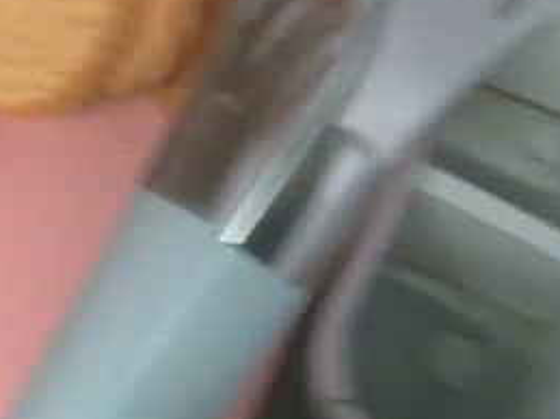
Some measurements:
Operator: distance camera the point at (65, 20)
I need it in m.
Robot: I'd say 0.196 m.
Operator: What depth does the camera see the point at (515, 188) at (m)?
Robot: Its depth is about 0.220 m.
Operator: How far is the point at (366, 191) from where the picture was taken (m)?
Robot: The depth is 0.161 m.
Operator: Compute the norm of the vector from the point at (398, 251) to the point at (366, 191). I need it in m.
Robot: I get 0.050 m.
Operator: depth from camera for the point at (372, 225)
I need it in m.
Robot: I'd say 0.163 m.
